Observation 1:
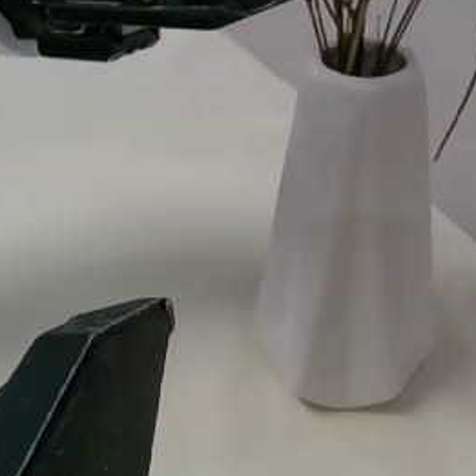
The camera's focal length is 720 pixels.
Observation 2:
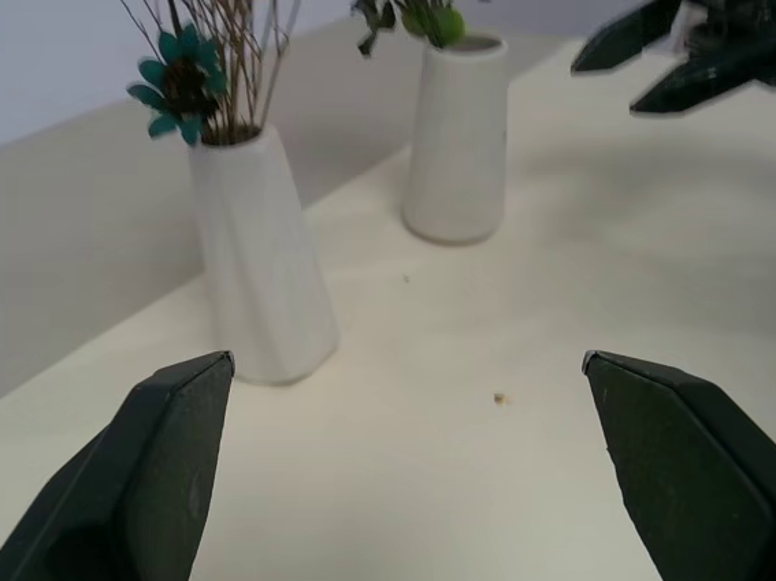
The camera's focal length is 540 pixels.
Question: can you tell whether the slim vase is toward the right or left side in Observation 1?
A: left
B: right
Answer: B

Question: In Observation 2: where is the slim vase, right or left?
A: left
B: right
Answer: A

